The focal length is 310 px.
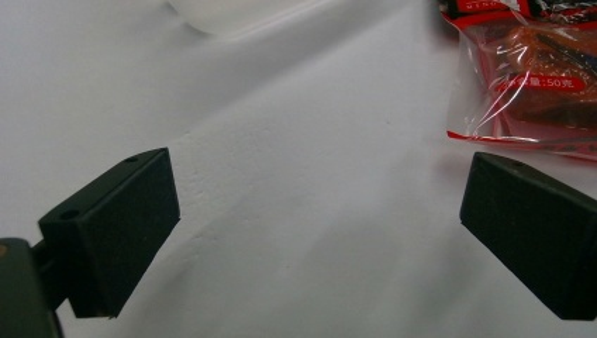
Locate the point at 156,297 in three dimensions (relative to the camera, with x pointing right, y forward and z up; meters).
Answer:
(-0.050, 0.106, -0.045)

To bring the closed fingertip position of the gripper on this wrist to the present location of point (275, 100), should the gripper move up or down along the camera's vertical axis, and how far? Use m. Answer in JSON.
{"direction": "up", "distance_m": 0.036}

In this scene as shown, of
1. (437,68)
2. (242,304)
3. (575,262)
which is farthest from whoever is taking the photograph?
(437,68)

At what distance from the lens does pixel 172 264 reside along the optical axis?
0.112 m

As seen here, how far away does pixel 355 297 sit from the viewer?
0.351ft

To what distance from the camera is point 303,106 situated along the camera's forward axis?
14.9cm

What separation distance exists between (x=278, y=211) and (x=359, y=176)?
0.124ft

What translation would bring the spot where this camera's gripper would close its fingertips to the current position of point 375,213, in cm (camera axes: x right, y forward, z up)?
(2.1, 1.1, -1.6)

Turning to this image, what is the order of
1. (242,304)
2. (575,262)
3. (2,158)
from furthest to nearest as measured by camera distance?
(2,158) > (242,304) > (575,262)

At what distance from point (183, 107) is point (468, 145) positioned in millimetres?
135

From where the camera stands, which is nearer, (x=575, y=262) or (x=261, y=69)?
(x=575, y=262)

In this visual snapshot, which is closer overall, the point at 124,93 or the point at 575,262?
the point at 575,262

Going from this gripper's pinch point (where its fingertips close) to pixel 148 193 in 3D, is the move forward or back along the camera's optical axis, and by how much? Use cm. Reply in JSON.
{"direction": "back", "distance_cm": 3.3}

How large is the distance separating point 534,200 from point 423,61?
4.68 inches

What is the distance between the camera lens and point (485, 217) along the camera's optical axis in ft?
0.275

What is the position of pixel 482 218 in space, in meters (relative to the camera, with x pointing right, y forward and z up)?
(0.051, 0.085, -0.014)

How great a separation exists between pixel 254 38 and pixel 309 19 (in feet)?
0.120

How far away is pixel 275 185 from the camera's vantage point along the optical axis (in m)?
0.128

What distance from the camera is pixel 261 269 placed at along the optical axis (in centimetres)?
11.1

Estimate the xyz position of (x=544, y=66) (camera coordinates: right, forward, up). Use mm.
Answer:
(108, 134, 45)

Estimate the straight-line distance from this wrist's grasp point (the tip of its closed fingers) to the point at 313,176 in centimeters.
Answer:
1.9

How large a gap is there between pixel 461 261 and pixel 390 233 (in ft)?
0.089

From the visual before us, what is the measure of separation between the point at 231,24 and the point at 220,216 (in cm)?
11.5

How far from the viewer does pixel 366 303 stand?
0.348ft

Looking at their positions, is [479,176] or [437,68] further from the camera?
[437,68]

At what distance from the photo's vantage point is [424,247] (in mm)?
116

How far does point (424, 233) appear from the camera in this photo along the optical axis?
0.119 metres
